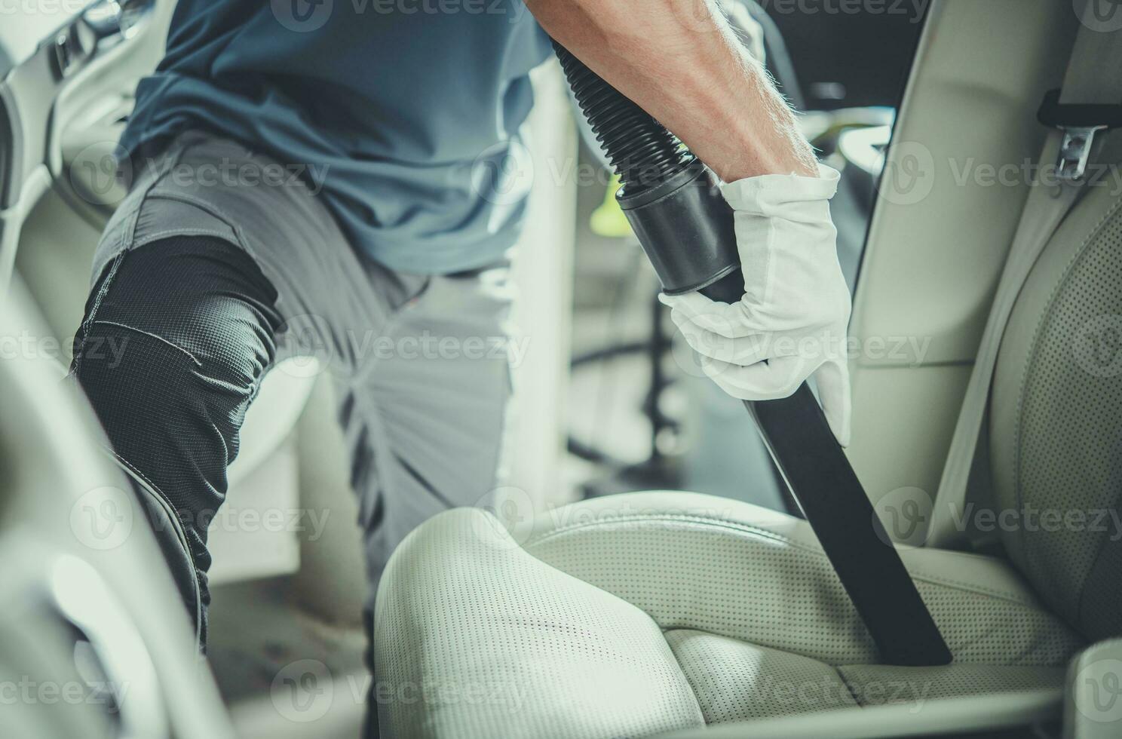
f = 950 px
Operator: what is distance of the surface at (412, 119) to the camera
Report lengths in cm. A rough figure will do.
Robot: 91 cm
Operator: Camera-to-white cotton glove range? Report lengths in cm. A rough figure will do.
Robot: 69 cm
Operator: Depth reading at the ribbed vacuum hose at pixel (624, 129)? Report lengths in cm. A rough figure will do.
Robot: 67 cm
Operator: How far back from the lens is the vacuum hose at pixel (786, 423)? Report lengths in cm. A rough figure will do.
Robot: 73 cm
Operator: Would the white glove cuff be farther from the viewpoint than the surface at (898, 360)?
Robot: No
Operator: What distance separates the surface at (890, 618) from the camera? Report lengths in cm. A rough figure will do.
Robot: 70 cm
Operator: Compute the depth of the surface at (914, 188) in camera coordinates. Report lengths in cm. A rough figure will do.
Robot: 82 cm
